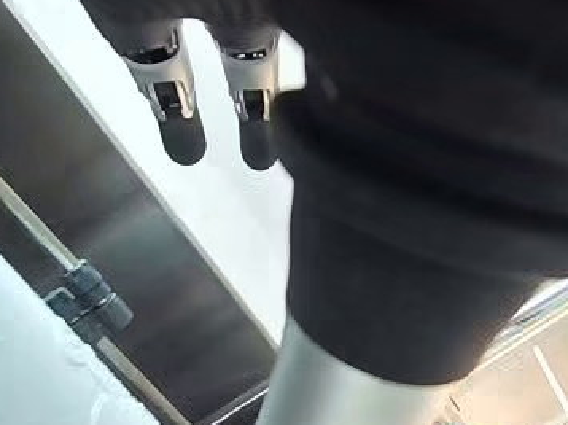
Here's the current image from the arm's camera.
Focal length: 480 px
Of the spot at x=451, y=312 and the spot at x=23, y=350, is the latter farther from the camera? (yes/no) Yes
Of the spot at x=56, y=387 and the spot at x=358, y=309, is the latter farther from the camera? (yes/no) No
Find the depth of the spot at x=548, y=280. Approximately 6.1cm.
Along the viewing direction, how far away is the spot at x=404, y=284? It's about 6.0cm away.
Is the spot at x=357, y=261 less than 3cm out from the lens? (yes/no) No
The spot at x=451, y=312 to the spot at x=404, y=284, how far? Estimated: 0.8cm.
